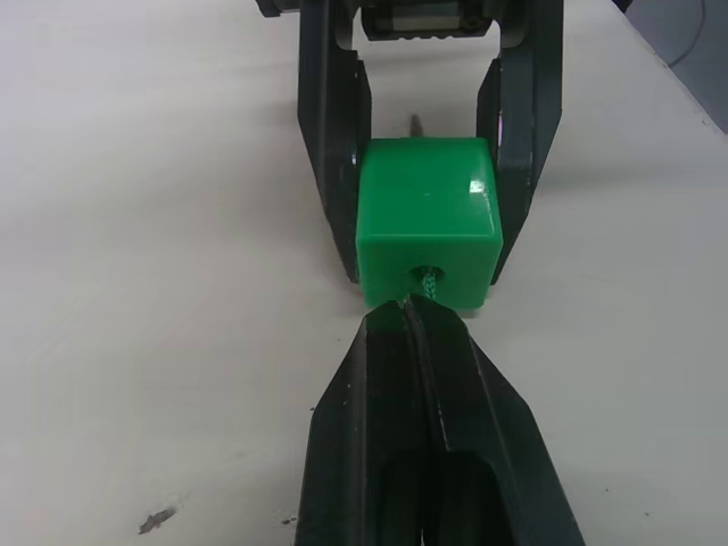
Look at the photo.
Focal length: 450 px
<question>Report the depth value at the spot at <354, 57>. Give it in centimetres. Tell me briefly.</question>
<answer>That's 10.6 cm.</answer>
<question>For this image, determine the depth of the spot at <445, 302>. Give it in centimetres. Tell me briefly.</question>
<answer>Its depth is about 10.6 cm.</answer>
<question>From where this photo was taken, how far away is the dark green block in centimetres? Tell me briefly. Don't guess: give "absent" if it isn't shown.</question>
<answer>The depth is 9.2 cm.</answer>
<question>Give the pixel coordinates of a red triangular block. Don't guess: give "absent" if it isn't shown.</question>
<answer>absent</answer>
